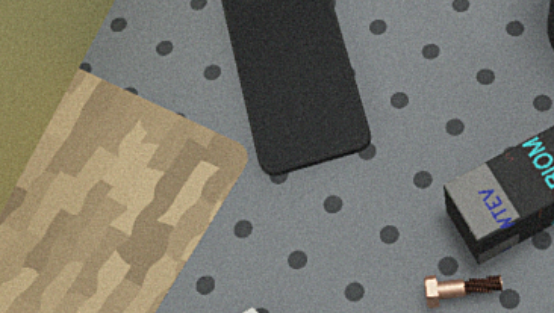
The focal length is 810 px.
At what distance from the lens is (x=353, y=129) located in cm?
47.5

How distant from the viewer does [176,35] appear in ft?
1.768

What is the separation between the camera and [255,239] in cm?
47.0

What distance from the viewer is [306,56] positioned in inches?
19.74

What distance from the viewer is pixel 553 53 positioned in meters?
0.474

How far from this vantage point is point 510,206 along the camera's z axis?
39.9 centimetres

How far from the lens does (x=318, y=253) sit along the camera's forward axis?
458 mm

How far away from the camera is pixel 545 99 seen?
18.24 inches

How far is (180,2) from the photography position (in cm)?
54.9
